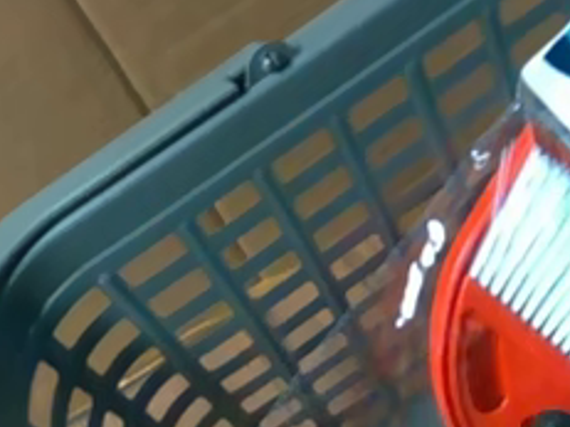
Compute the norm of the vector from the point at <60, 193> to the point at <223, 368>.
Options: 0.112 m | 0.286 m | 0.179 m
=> 0.112 m
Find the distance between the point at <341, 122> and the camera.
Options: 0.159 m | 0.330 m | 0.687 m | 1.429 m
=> 0.330 m
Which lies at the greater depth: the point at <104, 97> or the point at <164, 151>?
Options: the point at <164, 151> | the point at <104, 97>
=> the point at <104, 97>
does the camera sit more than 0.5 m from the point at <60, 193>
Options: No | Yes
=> No
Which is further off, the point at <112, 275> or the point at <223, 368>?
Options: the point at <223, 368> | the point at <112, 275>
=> the point at <223, 368>
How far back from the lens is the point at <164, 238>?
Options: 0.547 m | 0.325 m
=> 0.325 m
